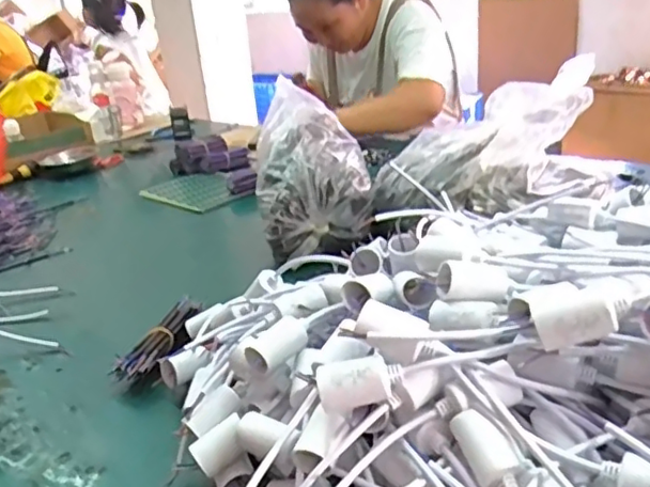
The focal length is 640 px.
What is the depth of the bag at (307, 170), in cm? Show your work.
Edges: (279, 75), (328, 251)
Real size ~ 25.6 cm
Apparent size = sqrt((328 - 279)**2 + (251 - 75)**2) = 183 px
Distance from the camera = focal length * real size / apparent size = 640 * 25.6 / 183 = 89.5 cm
